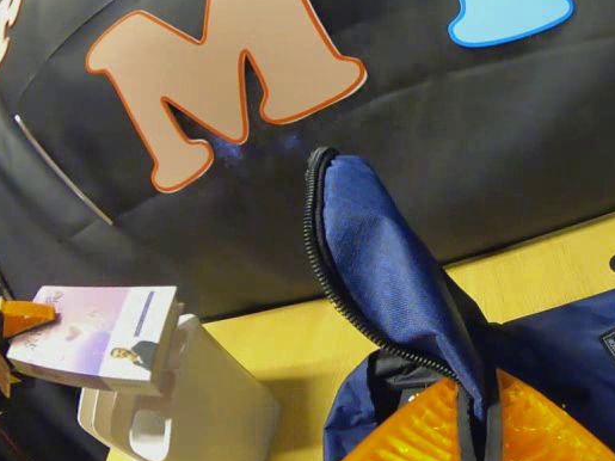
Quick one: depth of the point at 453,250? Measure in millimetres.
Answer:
505 millimetres.
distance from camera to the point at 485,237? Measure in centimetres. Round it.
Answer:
48 centimetres.
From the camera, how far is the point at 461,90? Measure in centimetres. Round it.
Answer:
37 centimetres.
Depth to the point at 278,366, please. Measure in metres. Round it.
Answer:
0.60 metres.
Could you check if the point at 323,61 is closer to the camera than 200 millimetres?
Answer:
No.
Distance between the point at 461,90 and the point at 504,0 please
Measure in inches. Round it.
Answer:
5 inches.
